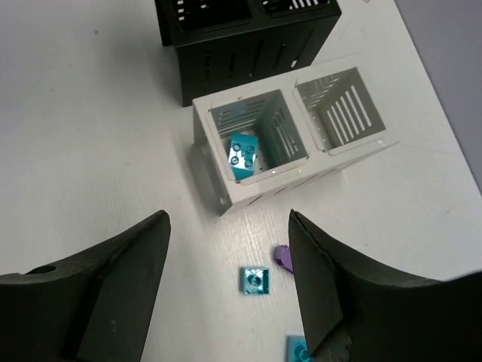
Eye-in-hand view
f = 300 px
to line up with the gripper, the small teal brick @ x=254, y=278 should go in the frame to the left.
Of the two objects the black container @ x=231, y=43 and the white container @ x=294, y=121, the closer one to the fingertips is the white container.
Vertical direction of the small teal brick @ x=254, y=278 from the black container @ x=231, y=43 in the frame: down
